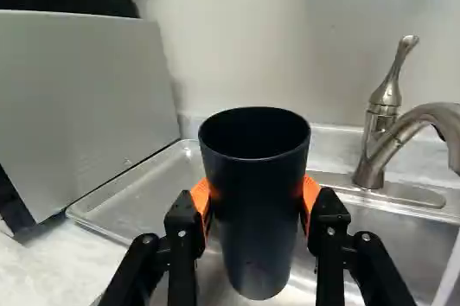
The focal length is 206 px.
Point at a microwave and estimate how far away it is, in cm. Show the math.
Pixel: (73, 93)
Endpoints: (75, 14), (75, 200)
Size in the image = 200 − 14 = 186 px
Real size ≈ 30.5 cm
Depth = focal length × real size ÷ size in the image = 206 × 30.5 ÷ 186 = 33.8 cm
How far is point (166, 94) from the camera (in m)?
0.519
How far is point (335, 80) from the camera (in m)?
0.449
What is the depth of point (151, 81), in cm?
47.1
